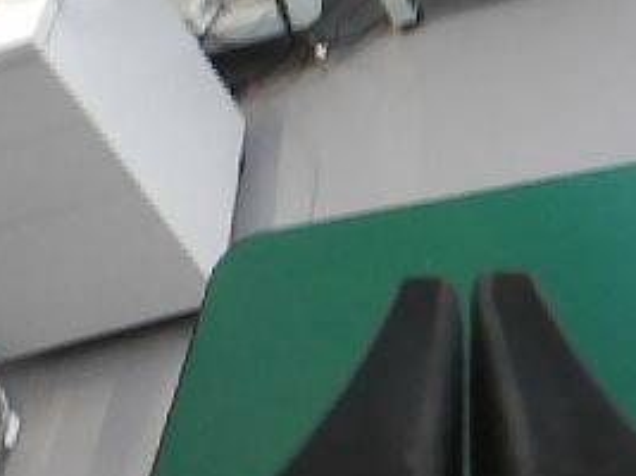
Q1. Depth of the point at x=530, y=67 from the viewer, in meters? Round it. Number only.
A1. 1.96

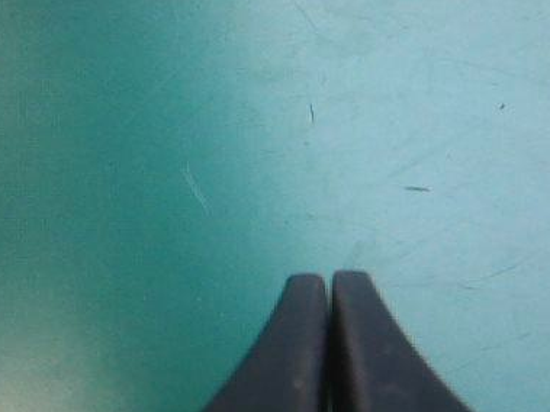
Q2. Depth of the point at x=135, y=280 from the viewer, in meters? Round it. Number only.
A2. 0.28

